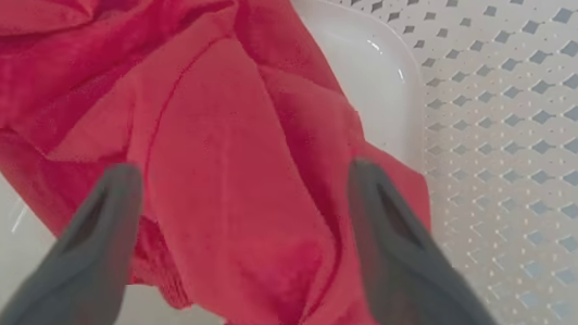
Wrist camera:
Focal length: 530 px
Depth reading at pixel column 403, row 122? Report lengths in m. A rough figure will do. -> about 0.24 metres
Is the distance from the camera to pixel column 424, row 259 greater than the distance to pixel column 575, row 264? Reply YES or NO. -> NO
quick check: pixel column 409, row 269 or pixel column 14, row 262 closer to cam? -> pixel column 409, row 269
Tell me how far into the scene pixel column 449, row 298 sits, measured from the camera. Report lengths in m. A rough figure will do. -> about 0.07 metres
what is distance of pixel column 535, row 19 to the camera
Report lengths in m. A rough figure will do. -> about 0.18 metres
I'm wondering how far pixel column 424, row 259 is from pixel column 535, row 19. Report lengths in m. A rough figure will do. -> about 0.14 metres
